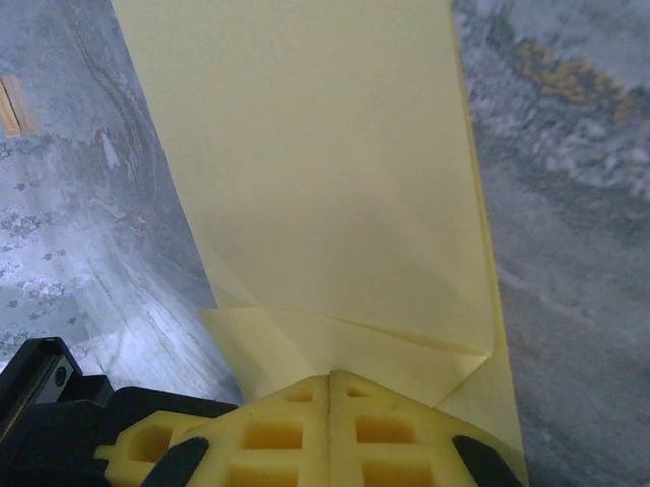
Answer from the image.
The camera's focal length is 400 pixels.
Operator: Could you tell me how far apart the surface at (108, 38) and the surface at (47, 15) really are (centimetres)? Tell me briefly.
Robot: The distance of the surface at (108, 38) from the surface at (47, 15) is about 9.1 cm.
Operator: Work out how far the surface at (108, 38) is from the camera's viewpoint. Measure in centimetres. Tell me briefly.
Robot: The surface at (108, 38) lies at roughly 14.0 cm from the camera.
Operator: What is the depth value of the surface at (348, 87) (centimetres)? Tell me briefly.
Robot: The estimated depth of the surface at (348, 87) from the camera is 6.3 cm.
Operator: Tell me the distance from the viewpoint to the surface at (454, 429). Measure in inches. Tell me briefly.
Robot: Along the camera's viewing axis, the surface at (454, 429) is 2.6 in out.
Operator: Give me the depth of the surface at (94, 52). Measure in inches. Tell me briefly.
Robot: In this image, the depth of the surface at (94, 52) is roughly 6.2 in.
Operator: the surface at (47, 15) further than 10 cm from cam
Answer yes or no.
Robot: yes
